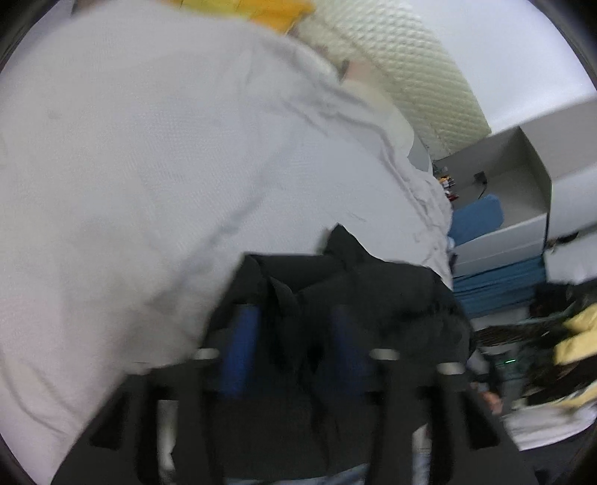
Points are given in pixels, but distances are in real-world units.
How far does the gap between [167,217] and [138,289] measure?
10.2cm

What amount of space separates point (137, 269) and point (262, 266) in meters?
0.166

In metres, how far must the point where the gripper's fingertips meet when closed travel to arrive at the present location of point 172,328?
0.195

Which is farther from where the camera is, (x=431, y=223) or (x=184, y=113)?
(x=431, y=223)

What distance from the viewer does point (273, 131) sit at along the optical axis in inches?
16.85

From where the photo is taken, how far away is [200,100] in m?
0.333

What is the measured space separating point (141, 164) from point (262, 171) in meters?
0.209

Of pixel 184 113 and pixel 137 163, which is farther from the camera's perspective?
pixel 184 113

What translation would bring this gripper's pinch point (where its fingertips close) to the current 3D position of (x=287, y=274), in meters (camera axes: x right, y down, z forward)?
(-0.009, -0.001, 0.193)

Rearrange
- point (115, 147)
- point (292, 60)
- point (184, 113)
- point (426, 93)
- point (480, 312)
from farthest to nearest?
point (480, 312) → point (426, 93) → point (292, 60) → point (184, 113) → point (115, 147)

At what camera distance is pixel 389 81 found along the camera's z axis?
0.836 m

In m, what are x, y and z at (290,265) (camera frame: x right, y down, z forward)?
(-0.006, 0.022, 0.332)

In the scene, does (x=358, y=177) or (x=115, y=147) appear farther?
(x=358, y=177)

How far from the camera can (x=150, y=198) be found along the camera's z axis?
0.845 feet

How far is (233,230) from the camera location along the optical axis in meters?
0.329

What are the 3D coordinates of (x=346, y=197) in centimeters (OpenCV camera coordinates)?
(12.6, -12.7, 53.1)

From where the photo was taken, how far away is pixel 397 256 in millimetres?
613

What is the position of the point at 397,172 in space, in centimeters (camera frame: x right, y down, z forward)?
(36.5, -27.6, 72.5)

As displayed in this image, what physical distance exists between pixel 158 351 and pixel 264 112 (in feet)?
1.540

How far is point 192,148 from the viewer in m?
0.311

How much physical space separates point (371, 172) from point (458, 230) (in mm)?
933

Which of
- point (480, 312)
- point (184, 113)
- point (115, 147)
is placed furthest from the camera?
point (480, 312)

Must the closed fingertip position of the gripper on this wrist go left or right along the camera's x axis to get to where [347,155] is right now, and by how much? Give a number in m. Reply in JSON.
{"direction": "right", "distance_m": 0.145}

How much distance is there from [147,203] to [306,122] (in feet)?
1.384

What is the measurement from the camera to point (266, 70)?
16.97 inches

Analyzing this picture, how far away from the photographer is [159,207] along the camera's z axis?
26.4 cm

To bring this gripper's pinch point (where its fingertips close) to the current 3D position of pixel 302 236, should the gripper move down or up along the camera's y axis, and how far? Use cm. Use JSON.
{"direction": "up", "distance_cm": 5.9}
